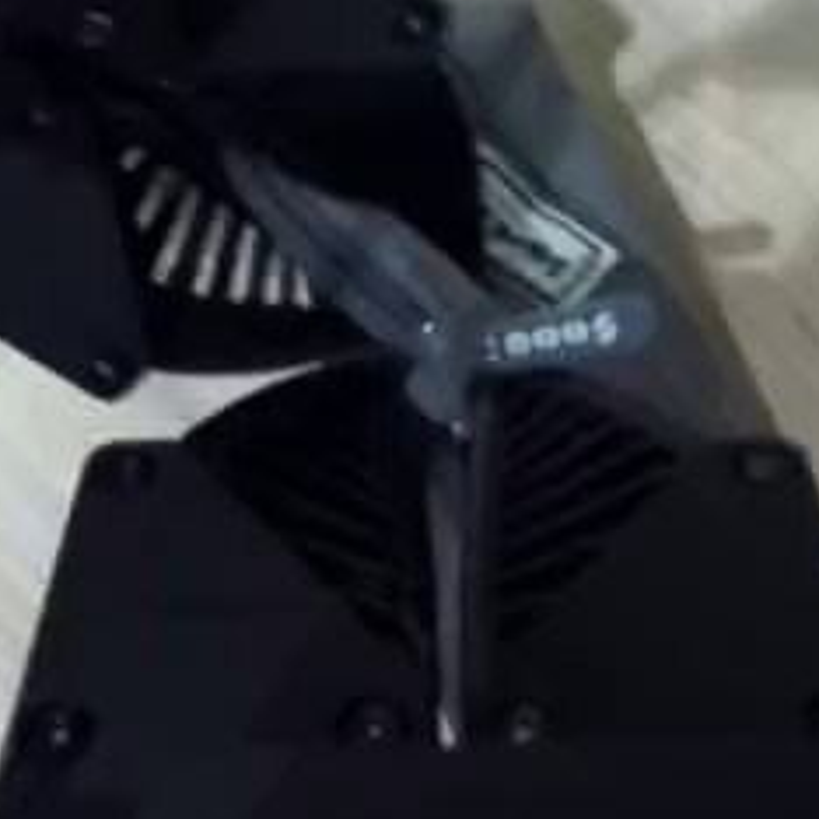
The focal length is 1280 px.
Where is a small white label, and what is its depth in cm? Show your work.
Position in the image: (547, 250)
Edge pixels: (498, 268), (551, 203)
Apparent size = sqrt((551 - 498)^2 + (268 - 203)^2) = 84 px
Physical size: about 1.6 cm
Depth = focal length * physical size / apparent size = 1280 * 1.6 / 84 = 24.4 cm
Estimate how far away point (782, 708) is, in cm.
13.0
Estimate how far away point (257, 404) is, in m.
0.180
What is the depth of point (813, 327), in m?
0.294
